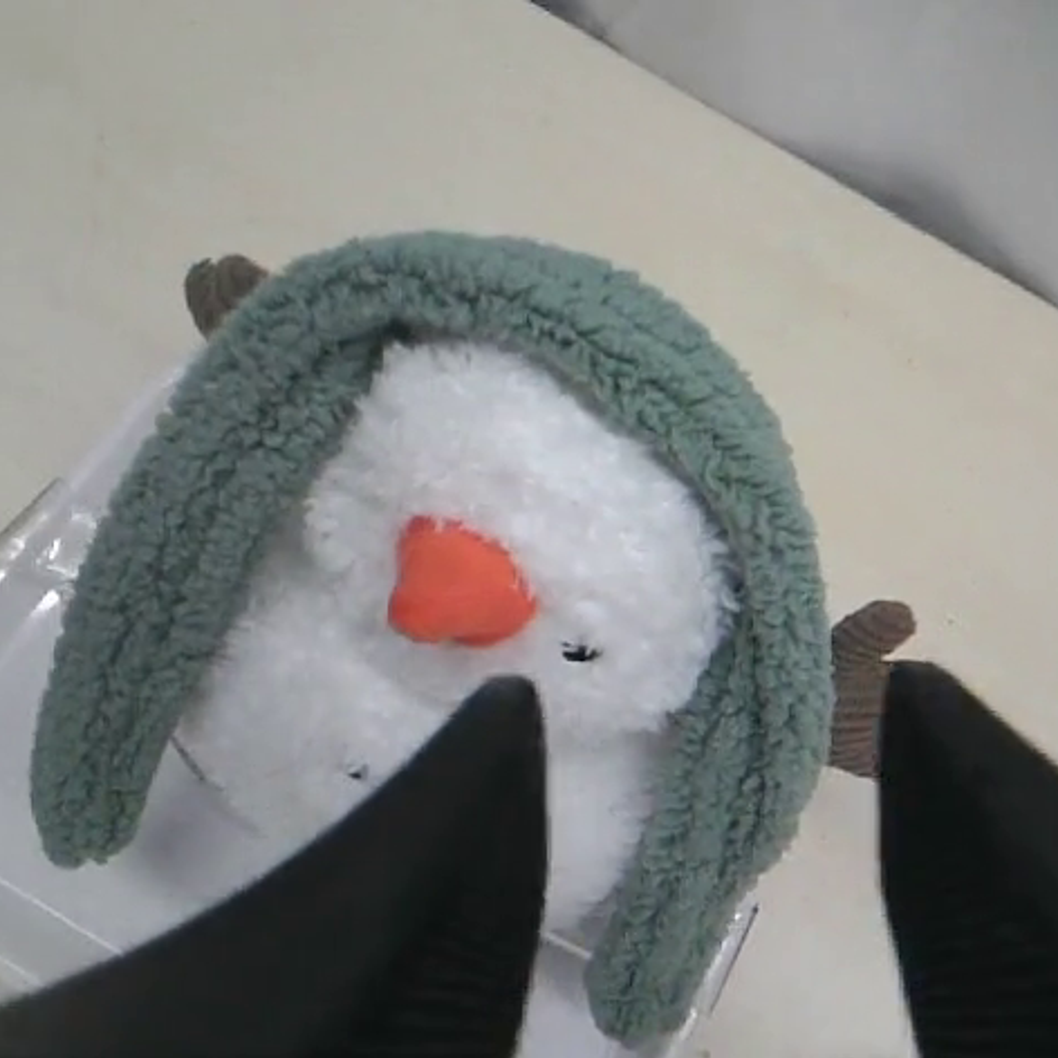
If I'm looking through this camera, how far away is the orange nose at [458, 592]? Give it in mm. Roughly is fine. approximately 207mm
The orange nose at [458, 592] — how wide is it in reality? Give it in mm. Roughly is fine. approximately 26mm
